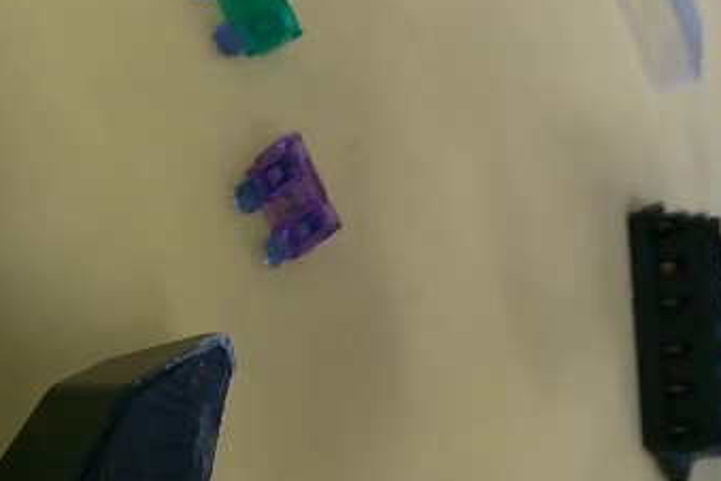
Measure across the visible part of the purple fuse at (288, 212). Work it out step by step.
Actual size ~ 1.8 cm
Endpoints: (260, 155), (308, 252)
Size in pixels = sqrt((308 - 260)**2 + (252 - 155)**2) = 108 px
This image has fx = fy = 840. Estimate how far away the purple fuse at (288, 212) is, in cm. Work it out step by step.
Distance from the camera = focal length * actual size / size in pixels = 840 * 1.8 / 108 = 14.0 cm
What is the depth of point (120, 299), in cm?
10.9
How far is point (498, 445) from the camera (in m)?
0.200
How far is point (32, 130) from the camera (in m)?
0.101
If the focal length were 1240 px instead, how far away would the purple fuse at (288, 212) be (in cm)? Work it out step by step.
Distance from the camera = focal length * actual size / size in pixels = 1240 * 1.8 / 108 = 20.7 cm
